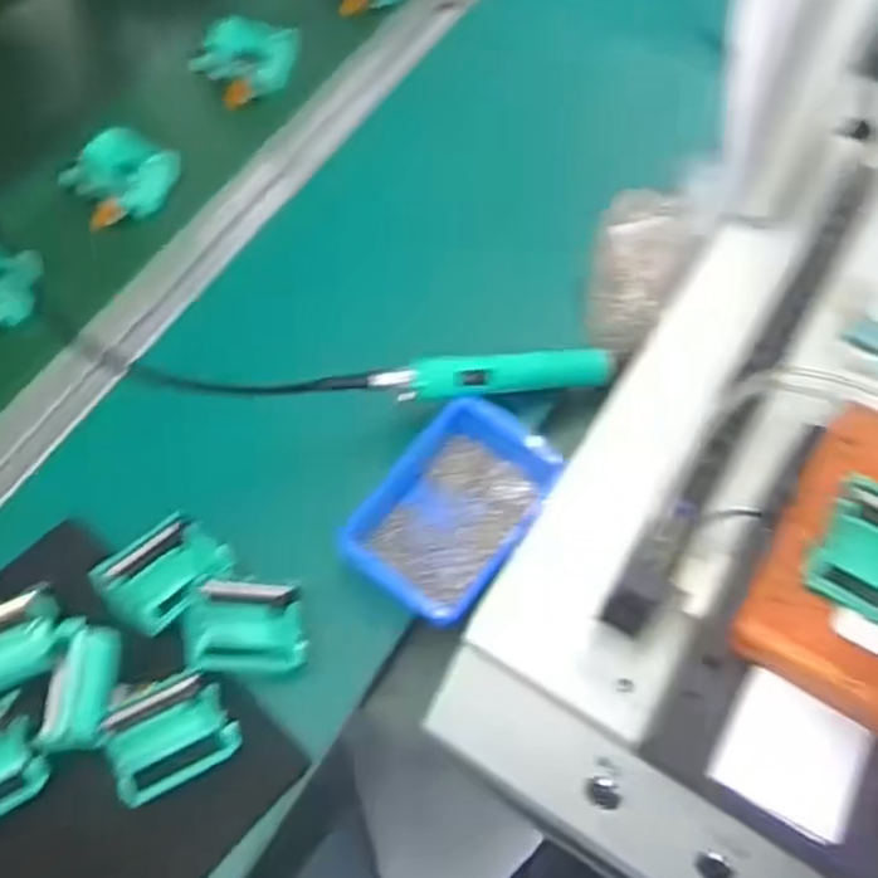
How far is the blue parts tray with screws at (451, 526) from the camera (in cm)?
61.4
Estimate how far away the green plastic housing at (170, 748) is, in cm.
52.5
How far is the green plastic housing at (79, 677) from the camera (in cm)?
53.0
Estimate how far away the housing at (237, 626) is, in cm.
55.9
